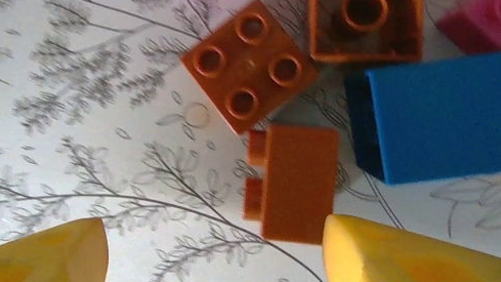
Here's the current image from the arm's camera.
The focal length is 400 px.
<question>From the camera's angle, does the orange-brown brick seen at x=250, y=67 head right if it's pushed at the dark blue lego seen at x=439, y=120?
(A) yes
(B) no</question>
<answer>(A)</answer>
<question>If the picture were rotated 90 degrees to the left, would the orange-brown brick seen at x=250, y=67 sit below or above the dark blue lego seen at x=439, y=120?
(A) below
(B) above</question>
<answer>(A)</answer>
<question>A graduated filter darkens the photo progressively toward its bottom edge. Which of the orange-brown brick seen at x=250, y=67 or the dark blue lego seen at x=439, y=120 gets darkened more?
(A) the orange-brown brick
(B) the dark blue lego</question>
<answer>(B)</answer>
